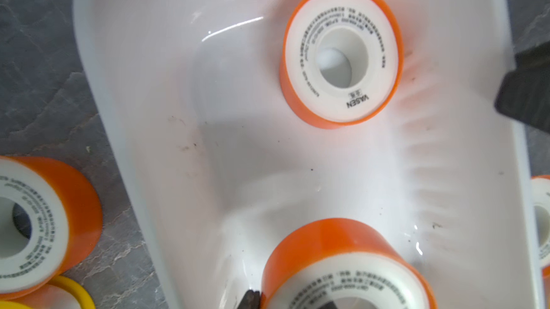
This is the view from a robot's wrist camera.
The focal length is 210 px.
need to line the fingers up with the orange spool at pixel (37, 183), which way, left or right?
Going by the photo, left.

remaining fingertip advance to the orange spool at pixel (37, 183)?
About 3.3 cm, forward only.

